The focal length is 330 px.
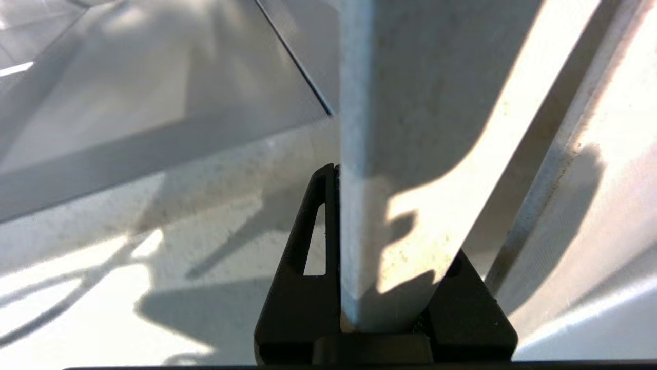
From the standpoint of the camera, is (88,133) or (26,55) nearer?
(88,133)

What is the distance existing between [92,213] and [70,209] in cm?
1.2

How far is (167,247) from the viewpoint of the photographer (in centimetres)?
14.1

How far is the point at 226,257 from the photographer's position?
156mm

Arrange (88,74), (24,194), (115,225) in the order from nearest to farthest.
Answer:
(115,225), (24,194), (88,74)

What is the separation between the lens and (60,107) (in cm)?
30.4

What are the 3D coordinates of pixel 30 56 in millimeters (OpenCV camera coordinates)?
(-408, -179, 450)

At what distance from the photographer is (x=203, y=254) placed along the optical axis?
15.1 centimetres

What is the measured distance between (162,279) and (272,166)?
71 mm

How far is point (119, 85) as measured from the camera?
32.2 centimetres

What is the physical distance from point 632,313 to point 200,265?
30.4 centimetres

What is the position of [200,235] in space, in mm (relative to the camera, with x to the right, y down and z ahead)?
(-56, 21, 145)

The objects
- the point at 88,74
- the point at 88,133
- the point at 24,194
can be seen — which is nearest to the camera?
the point at 24,194

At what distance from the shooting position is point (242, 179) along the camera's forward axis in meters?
0.150

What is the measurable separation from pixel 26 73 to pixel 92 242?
0.401 m

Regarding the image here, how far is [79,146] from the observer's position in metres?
0.246

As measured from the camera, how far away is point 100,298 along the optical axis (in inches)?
5.77

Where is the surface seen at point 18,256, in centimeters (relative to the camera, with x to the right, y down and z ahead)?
(-13.0, 2.9, 13.8)

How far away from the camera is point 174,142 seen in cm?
23.2

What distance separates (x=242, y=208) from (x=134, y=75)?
10.81 inches

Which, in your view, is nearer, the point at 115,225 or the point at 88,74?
the point at 115,225

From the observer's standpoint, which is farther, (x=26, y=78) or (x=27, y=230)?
(x=26, y=78)

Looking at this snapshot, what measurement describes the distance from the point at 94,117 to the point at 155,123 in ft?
0.222
